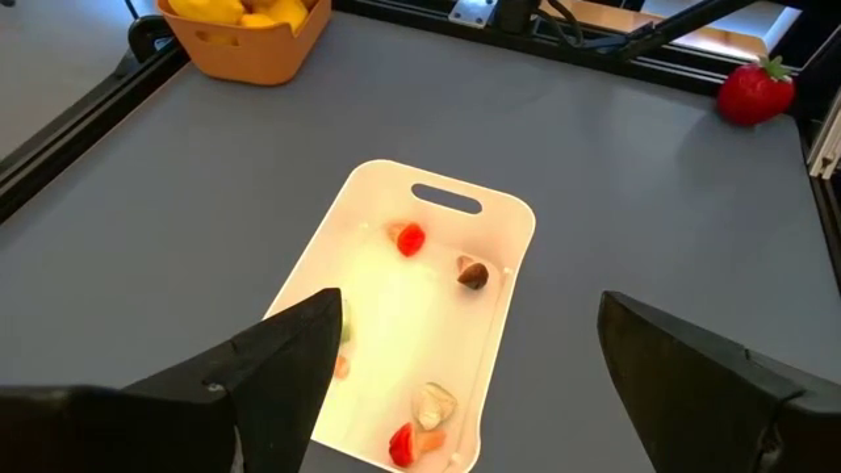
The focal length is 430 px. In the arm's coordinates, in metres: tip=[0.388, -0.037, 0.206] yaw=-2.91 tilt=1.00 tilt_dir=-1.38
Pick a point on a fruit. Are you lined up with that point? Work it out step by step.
Fruit: pixel (410, 444)
Where the gripper would land if lowered straight down: (420, 458)
Offset right in the image ~ -0.005 m
Offset up in the image ~ 0.007 m
Image right, in the arm's axes = (cos(yaw), sin(yaw)) = (cos(-2.91), sin(-2.91)) = (-0.973, -0.230)
Image up, in the arm's axes = (-sin(yaw), cos(yaw)) = (0.230, -0.973)
Move = offset right * image right + offset up * image up = -0.005 * (-0.973, -0.230) + 0.007 * (0.230, -0.973) = (0.006, -0.006) m
Target = tip + move = (0.388, -0.037) + (0.006, -0.006) = (0.394, -0.043) m
Length of the move = sqrt(0.006**2 + (-0.006)**2) = 0.008 m
Lined up (within 0.02 m)? 0.008 < 0.02, so yes
